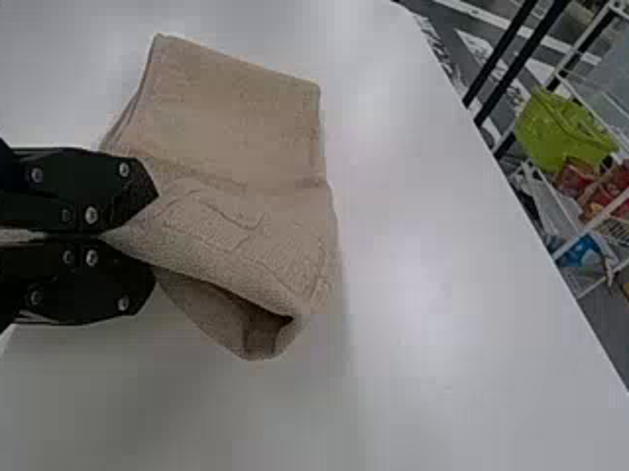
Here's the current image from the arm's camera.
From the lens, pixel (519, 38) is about 492cm away.
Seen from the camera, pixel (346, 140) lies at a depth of 48cm.
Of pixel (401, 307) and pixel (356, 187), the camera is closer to pixel (401, 307).
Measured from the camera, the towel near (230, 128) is 39cm away.
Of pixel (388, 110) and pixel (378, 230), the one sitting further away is pixel (388, 110).
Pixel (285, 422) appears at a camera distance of 24cm.
